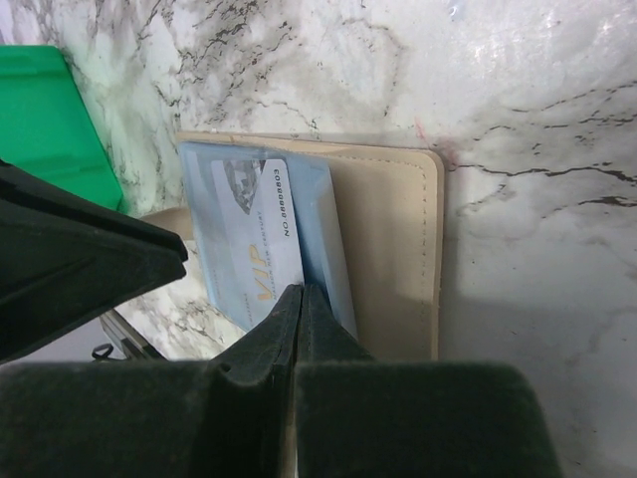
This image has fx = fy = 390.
distance camera the surface at (197, 305) -> 27.8cm.
In terms of distance to the camera, which is greater: the surface at (440, 35) or the surface at (193, 250)? -> The surface at (193, 250).
Please compute the straight-line distance between the surface at (197, 305) and the surface at (440, 35). -> 24.1cm.
Can you tell if the surface at (335, 45) is more than 19cm away from the camera? Return a boolean. -> False
Is the surface at (594, 275) nearer the camera than the surface at (177, 139), or is it the reverse? -> The surface at (594, 275).
Less than 4cm between the lens and the surface at (400, 43)? Return a boolean. -> False
Roughly how far is the surface at (335, 45) from the surface at (177, 139) in the actual scene? -> 13.2cm.
